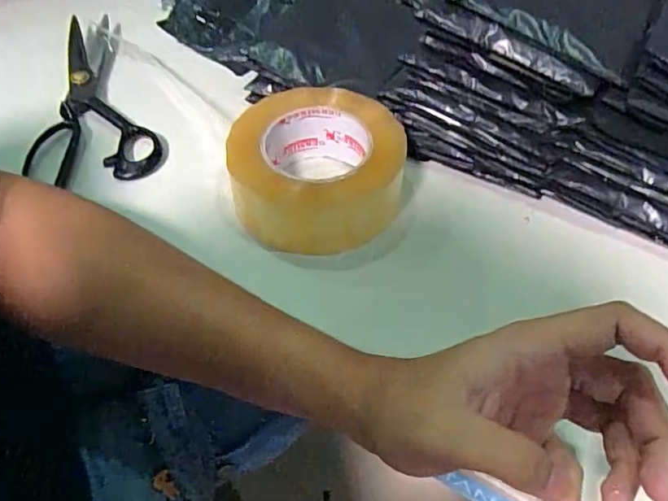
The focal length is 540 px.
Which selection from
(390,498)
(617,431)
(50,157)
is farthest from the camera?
(390,498)

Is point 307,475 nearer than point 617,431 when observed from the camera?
No

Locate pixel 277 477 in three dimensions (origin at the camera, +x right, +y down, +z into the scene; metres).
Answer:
(-0.104, 0.423, 1.005)

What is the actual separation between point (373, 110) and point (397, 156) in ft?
0.180

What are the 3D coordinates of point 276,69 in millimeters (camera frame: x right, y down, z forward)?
(-51, -159, 474)

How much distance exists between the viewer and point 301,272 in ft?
1.257

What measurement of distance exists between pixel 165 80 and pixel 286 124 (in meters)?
0.179

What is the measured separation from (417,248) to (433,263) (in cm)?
1.6

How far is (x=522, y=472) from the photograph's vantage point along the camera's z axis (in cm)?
20.9

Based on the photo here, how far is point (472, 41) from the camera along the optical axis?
36.1 cm

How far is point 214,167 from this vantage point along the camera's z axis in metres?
0.448

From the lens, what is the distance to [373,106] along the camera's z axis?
16.34 inches

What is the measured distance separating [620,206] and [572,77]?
0.335 ft

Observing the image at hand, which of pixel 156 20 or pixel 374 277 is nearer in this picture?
pixel 374 277

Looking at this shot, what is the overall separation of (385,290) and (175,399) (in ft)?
0.755

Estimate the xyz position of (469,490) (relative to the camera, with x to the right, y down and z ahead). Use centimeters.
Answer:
(8.1, 14.4, 32.0)

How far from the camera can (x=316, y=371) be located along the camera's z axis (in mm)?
274

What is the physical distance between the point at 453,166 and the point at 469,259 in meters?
0.087

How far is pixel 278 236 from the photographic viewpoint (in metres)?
0.396

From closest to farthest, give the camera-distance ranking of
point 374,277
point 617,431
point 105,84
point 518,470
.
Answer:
point 518,470 < point 617,431 < point 374,277 < point 105,84

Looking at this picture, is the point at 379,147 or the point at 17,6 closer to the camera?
the point at 379,147

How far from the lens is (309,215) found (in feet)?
1.257

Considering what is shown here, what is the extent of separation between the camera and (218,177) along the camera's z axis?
1.443 ft
